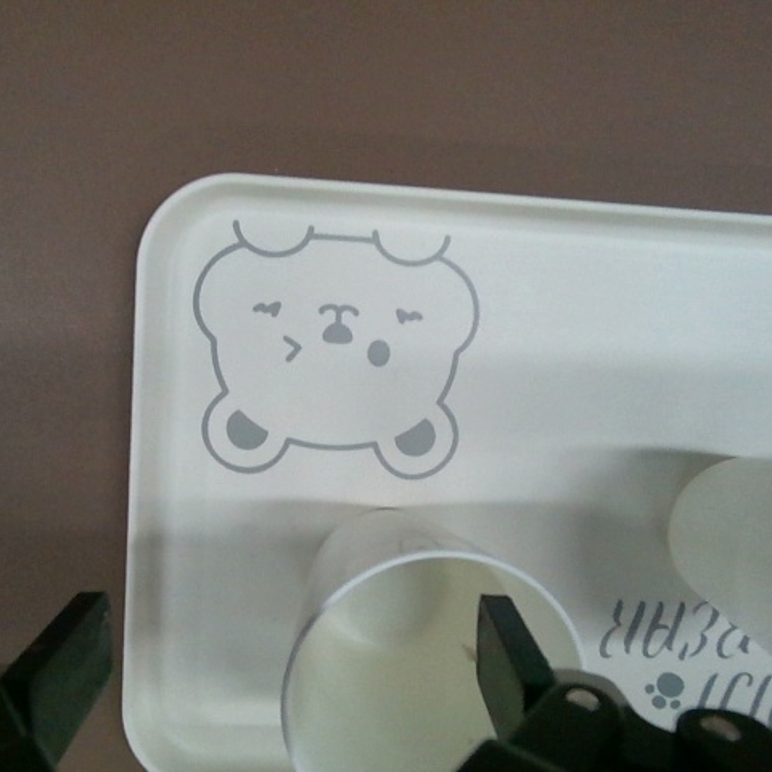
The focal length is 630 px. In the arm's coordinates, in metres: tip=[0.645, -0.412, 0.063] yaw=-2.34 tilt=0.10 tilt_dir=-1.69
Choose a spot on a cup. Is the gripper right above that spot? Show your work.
Cup: pixel (404, 583)
Going straight down, the gripper lands at: (294, 628)
Error right in the image ≈ 0.042 m
Error up in the image ≈ -0.012 m, after correcting for the viewing angle (in raw pixels, the point is above the landing spot)
Image right, in the arm's axes = (cos(yaw), sin(yaw)) = (cos(-2.34), sin(-2.34)) = (-0.696, -0.718)
Image up, in the arm's axes = (-sin(yaw), cos(yaw)) = (0.718, -0.696)
Move = error right * image right + error up * image up = 0.042 * (-0.696, -0.718) + (-0.012) * (0.718, -0.696) = (-0.038, -0.022) m
New position = tip + move = (0.645, -0.412) + (-0.038, -0.022) = (0.607, -0.434) m
Distance to move = sqrt((-0.038)^2 + (-0.022)^2) = 0.044 m
Lined up (within 0.02 m)? 0.044 >= 0.02, so no
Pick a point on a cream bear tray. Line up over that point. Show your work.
Cream bear tray: pixel (518, 370)
Going straight down, the gripper lands at: (294, 628)
Error right in the image ≈ 0.085 m
Error up in the image ≈ 0.067 m
Image right, in the arm's axes = (cos(yaw), sin(yaw)) = (cos(-2.34), sin(-2.34)) = (-0.696, -0.718)
Image up, in the arm's axes = (-sin(yaw), cos(yaw)) = (0.718, -0.696)
Move = error right * image right + error up * image up = 0.085 * (-0.696, -0.718) + 0.067 * (0.718, -0.696) = (-0.011, -0.108) m
New position = tip + move = (0.645, -0.412) + (-0.011, -0.108) = (0.634, -0.520) m
Distance to move = sqrt((-0.011)^2 + (-0.108)^2) = 0.109 m
Lined up to begin with (within 0.02 m)? 0.109 >= 0.02, so no
